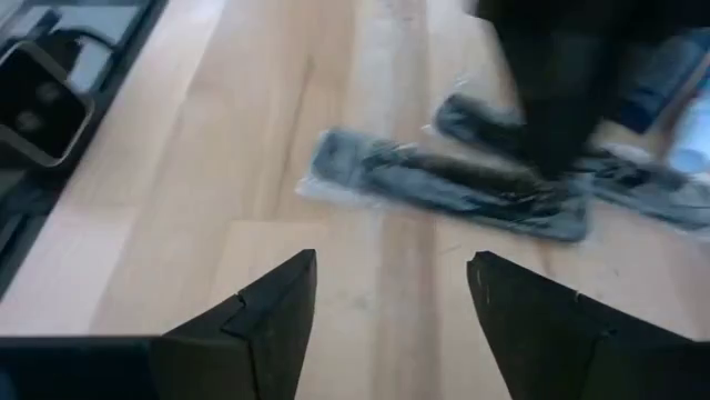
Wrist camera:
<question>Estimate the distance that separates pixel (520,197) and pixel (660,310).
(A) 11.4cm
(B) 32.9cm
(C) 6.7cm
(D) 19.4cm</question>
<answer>(C)</answer>
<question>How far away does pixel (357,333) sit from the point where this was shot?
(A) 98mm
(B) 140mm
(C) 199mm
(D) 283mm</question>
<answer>(B)</answer>
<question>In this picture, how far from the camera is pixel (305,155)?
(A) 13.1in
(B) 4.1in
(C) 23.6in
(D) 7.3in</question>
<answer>(D)</answer>
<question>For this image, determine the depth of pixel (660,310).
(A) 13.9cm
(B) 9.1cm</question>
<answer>(A)</answer>
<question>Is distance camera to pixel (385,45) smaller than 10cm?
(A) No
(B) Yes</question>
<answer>(A)</answer>
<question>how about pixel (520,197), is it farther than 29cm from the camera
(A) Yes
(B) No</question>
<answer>(B)</answer>
